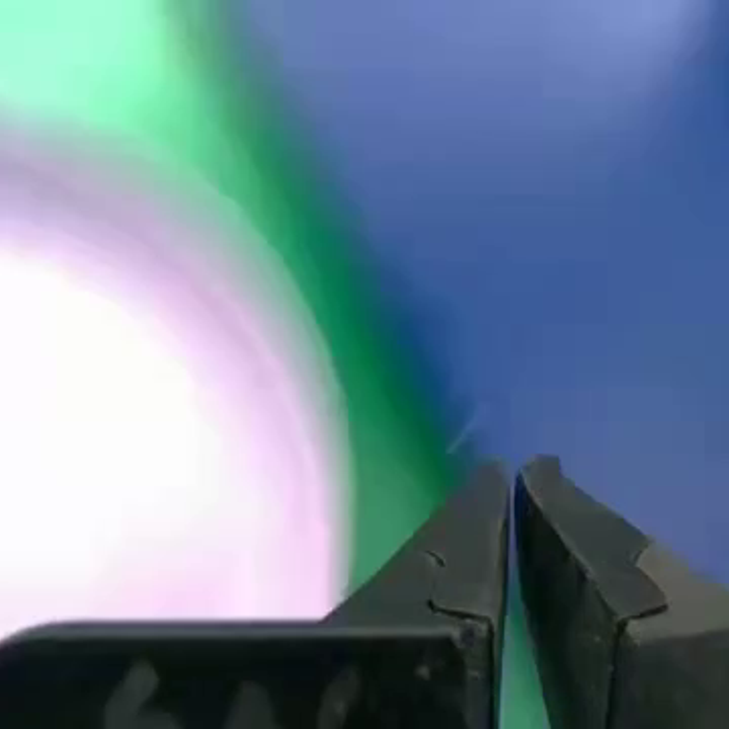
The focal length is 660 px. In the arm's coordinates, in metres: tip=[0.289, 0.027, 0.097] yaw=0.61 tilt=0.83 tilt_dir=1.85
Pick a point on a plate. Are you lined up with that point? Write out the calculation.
Plate: pixel (3, 408)
Going straight down, the gripper lands at: (380, 560)
Offset right in the picture ≈ -0.105 m
Offset up in the picture ≈ 0.034 m
Picture right, in the arm's axes = (cos(yaw), sin(yaw)) = (cos(0.61), sin(0.61)) = (0.820, 0.573)
Picture up, in the arm's axes = (-sin(yaw), cos(yaw)) = (-0.573, 0.820)
Move = offset right × picture right + offset up × picture up = -0.105 × (0.820, 0.573) + 0.034 × (-0.573, 0.820) = (-0.106, -0.032) m
New position = tip + move = (0.289, 0.027) + (-0.106, -0.032) = (0.183, -0.005) m
Length of the move = √((-0.106)² + (-0.032)²) = 0.111 m
Lined up (within 0.02 m)? 0.111 ≥ 0.02, so no
